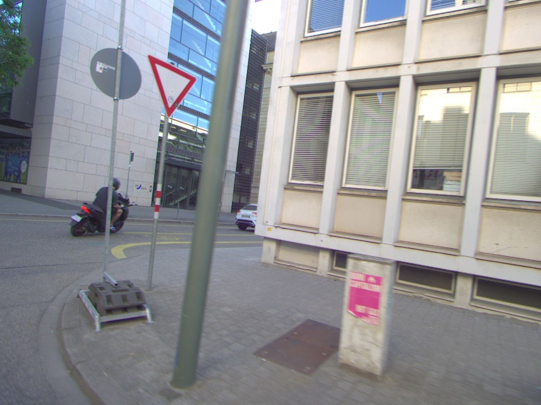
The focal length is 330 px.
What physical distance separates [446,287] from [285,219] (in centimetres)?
349

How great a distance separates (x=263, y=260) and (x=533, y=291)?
5034 millimetres

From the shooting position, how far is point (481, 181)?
5.21 m

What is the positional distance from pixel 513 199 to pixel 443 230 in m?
1.15

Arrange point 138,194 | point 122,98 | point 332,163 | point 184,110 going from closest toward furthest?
point 122,98 < point 184,110 < point 332,163 < point 138,194

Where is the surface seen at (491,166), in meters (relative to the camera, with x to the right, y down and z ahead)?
(3.73, -0.59, 5.39)

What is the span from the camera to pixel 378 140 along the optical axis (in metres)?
6.53

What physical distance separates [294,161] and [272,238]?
1743 millimetres

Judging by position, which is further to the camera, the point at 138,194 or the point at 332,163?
the point at 138,194

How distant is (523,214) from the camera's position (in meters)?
5.06

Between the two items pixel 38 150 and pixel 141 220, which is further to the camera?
pixel 38 150

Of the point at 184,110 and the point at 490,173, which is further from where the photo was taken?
the point at 490,173

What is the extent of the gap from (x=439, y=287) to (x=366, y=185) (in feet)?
7.38

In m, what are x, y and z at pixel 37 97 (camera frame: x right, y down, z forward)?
(-14.09, -6.13, 21.47)

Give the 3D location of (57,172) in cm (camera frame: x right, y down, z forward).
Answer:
(-1249, -170, 2066)

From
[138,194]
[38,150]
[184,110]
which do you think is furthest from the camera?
[138,194]

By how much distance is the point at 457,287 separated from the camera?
18.0 ft

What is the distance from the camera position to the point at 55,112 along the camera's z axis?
20.4m

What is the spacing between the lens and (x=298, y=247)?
7.33m

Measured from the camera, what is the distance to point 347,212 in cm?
667

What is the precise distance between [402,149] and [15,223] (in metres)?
11.1

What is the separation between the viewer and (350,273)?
6.58 m

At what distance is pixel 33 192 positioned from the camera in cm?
2103
